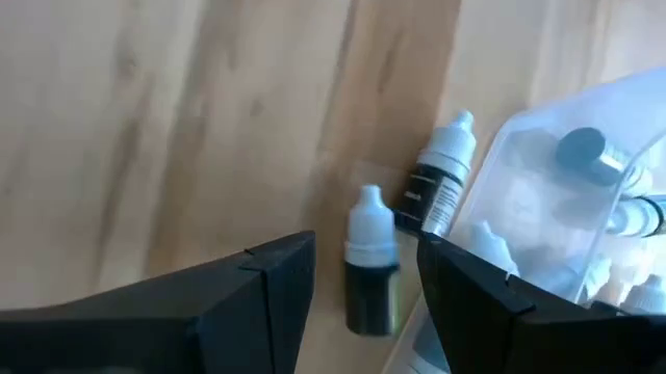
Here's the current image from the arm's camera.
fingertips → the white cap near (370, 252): 0.9 cm
